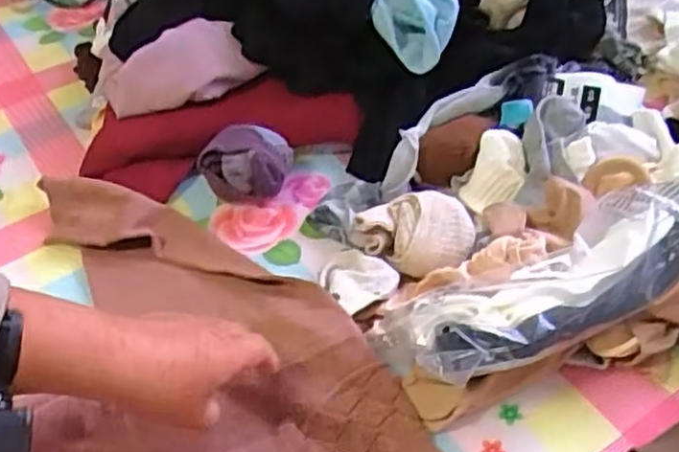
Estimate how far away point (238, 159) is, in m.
0.675
